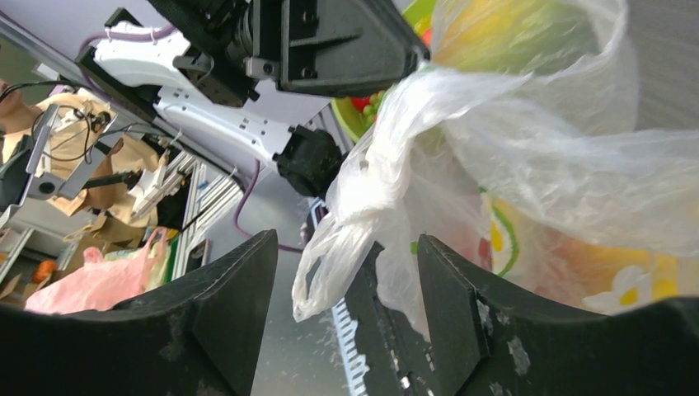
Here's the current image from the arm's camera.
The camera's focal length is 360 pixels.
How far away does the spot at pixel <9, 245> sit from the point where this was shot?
323.1 centimeters
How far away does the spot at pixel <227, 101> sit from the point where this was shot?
33.6 centimeters
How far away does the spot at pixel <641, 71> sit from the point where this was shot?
38.7 centimeters
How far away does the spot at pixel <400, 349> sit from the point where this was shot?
40.5 centimeters
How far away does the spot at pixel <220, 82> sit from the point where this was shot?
30.6 centimeters
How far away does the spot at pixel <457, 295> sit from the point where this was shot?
9.5 centimeters
